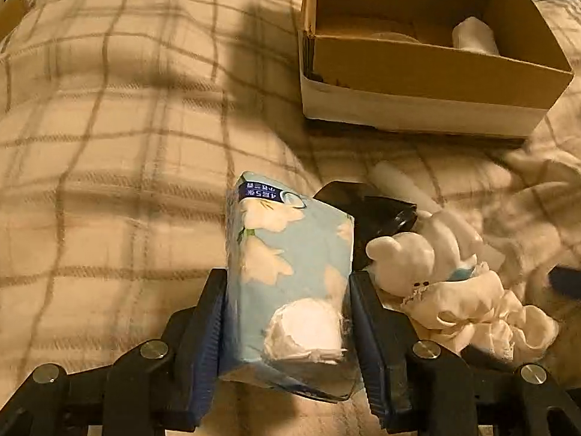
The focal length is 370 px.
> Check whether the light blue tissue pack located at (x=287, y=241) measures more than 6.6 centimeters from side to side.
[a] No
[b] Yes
[a]
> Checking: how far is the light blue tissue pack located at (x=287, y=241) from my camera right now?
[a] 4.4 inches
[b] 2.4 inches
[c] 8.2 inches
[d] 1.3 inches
[a]
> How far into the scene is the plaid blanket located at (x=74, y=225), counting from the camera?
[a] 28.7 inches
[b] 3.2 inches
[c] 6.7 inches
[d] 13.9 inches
[c]
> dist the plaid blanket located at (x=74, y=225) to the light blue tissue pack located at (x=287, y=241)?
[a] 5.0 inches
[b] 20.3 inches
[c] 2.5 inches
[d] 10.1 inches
[a]
